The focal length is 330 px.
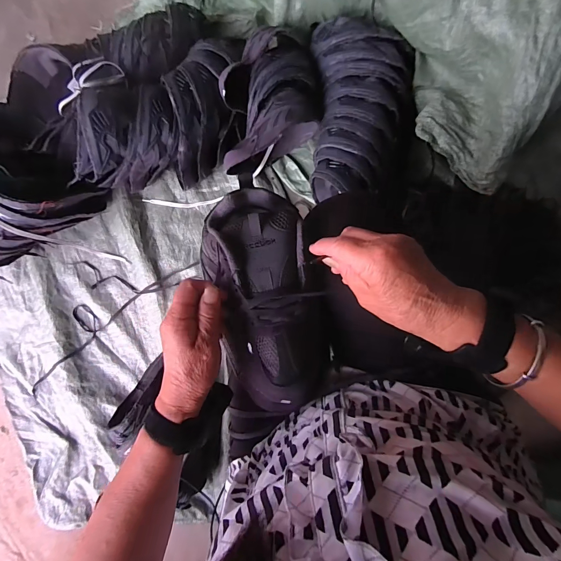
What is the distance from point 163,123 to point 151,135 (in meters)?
0.036

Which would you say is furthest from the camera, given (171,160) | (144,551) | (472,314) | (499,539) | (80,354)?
(80,354)

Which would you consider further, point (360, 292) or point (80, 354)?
point (80, 354)

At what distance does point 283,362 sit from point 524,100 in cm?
52.9

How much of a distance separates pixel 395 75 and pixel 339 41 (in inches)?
5.20

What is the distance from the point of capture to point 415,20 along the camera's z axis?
0.568 meters

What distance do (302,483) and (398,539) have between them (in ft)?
0.230

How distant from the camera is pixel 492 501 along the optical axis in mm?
211

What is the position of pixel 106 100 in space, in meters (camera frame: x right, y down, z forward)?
(-0.330, -0.341, 0.618)

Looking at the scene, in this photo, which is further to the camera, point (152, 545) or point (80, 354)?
point (80, 354)

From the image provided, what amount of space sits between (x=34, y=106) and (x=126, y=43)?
0.270m

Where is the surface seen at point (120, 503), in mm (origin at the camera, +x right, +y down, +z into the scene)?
(-145, 202, 295)

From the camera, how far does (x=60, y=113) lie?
0.704m

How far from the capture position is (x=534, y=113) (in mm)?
495

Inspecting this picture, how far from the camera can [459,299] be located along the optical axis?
261 millimetres

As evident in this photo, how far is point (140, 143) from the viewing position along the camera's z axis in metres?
0.658

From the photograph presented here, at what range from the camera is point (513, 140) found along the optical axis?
0.518 m

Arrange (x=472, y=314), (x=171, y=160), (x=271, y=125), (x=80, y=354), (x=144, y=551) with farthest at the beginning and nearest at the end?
(x=80, y=354), (x=171, y=160), (x=271, y=125), (x=144, y=551), (x=472, y=314)

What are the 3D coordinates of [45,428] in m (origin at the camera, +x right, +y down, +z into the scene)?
(-0.625, 0.395, 0.869)

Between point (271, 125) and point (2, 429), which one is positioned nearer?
point (271, 125)

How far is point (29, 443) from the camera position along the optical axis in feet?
2.846

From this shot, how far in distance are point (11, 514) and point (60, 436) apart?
0.921 feet

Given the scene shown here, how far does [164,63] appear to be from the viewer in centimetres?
70.1
